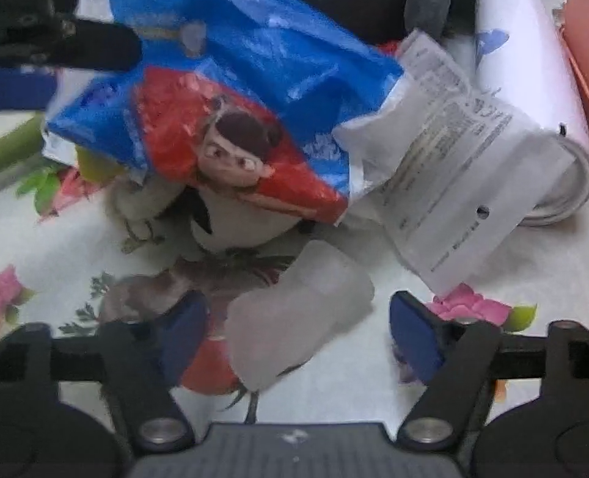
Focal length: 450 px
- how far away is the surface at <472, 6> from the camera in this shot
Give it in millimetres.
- About 290 millimetres
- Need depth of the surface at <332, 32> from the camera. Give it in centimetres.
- About 16.2 centimetres
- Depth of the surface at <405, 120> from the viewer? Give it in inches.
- About 6.7 inches
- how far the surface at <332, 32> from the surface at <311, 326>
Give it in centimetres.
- About 11.6 centimetres
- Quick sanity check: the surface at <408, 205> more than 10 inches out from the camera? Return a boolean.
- False
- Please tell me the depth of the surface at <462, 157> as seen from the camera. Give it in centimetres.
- About 17.7 centimetres
